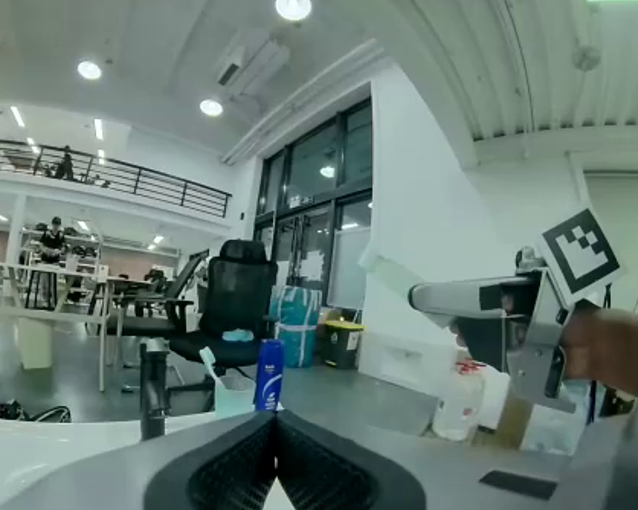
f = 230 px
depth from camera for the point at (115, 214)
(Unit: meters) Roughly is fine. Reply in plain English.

Depth: 4.0 m.

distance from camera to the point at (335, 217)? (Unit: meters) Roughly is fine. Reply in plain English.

It's about 4.0 m away.

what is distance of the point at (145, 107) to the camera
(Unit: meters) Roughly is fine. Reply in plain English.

The camera is 4.2 m from the point at (145, 107).

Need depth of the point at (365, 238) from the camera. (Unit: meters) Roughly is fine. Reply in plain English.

It's 3.5 m away.

